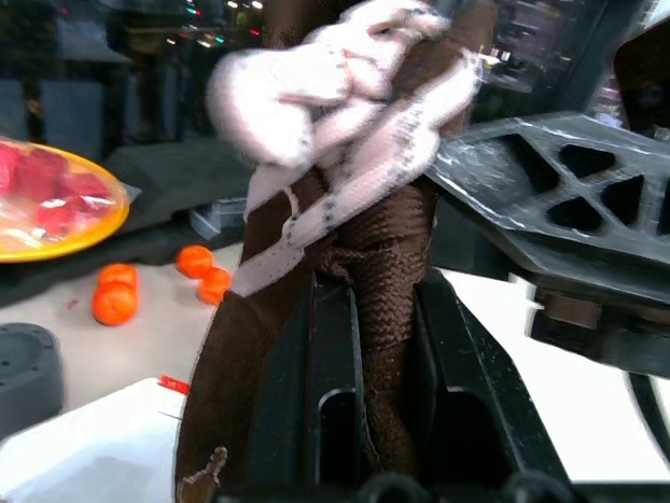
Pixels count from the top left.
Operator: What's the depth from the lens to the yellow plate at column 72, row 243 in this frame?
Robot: 359 mm
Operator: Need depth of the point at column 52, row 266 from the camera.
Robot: 382 mm
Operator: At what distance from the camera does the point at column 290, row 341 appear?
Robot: 70 mm
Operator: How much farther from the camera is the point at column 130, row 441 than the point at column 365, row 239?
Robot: 216 mm
